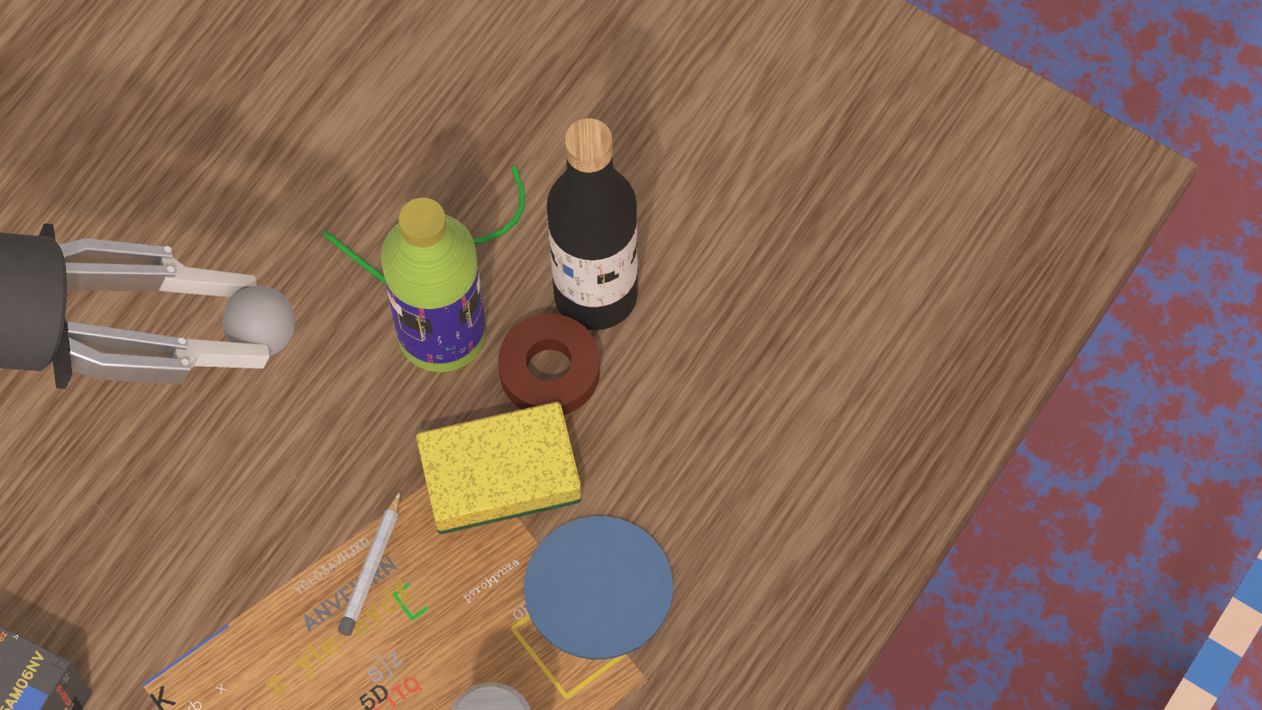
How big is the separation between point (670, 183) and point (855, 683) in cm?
39.5

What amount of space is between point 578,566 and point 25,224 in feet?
1.573

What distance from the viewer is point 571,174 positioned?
5.774 ft

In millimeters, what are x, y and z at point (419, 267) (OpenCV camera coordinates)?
(-139, -58, 1794)

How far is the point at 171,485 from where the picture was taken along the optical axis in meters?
1.892

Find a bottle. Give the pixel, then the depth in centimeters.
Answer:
[592,232], 180.1 centimeters

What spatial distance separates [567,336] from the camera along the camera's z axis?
191.4cm

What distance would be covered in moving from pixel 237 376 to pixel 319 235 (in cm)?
12.2

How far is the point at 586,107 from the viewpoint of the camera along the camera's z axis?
200.8 centimetres

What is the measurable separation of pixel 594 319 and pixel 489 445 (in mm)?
123

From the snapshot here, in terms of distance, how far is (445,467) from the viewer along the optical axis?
1862mm

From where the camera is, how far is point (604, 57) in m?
2.024

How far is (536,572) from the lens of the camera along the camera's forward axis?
6.100 feet

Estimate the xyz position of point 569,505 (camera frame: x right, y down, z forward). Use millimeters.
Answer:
(-42, 103, 1881)

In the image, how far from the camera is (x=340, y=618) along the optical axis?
1852 millimetres

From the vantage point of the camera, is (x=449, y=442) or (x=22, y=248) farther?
(x=449, y=442)

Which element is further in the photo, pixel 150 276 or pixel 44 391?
pixel 44 391

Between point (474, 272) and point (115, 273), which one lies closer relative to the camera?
point (115, 273)
